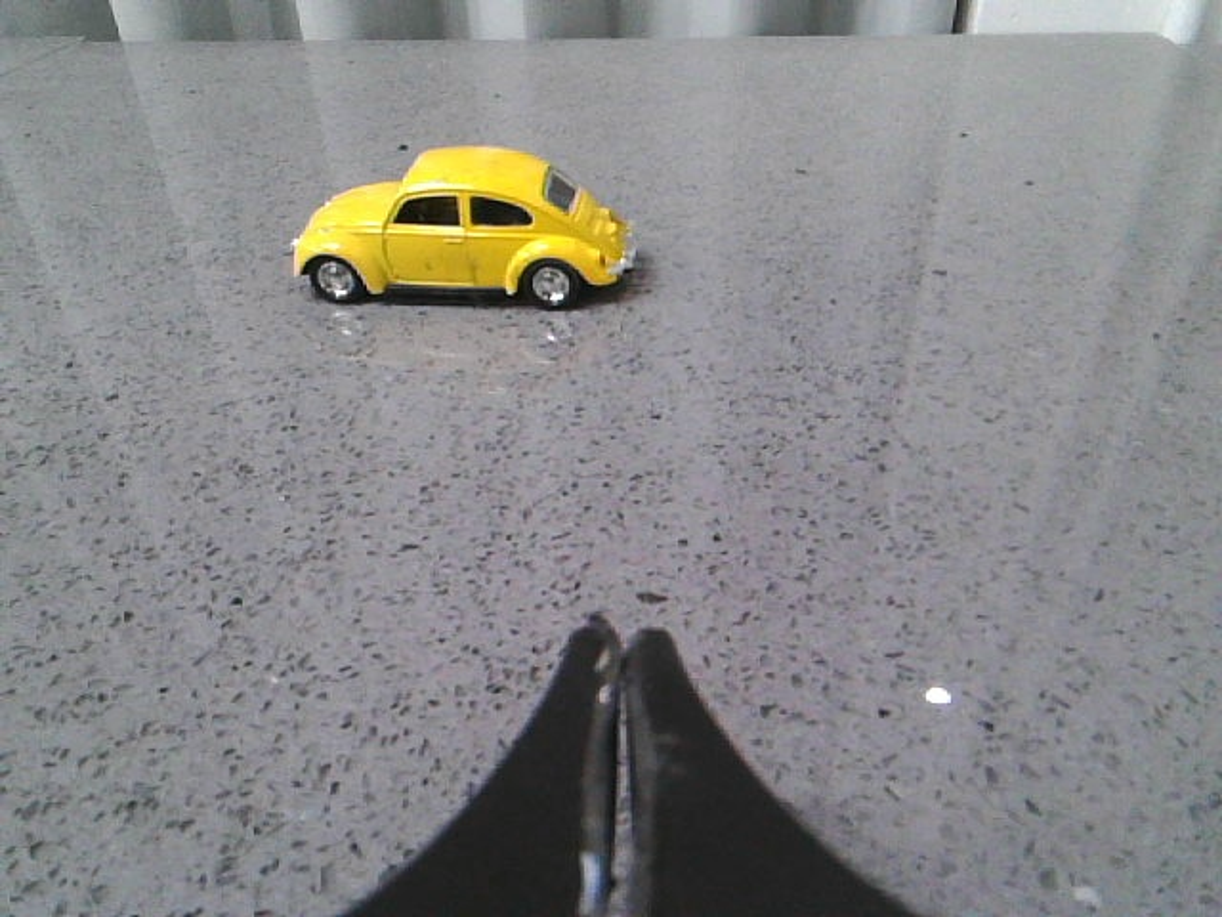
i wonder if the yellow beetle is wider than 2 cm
Yep.

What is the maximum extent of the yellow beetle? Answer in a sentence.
I make the yellow beetle about 10.4 cm.

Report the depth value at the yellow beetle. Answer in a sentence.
The camera is 29.0 cm from the yellow beetle.

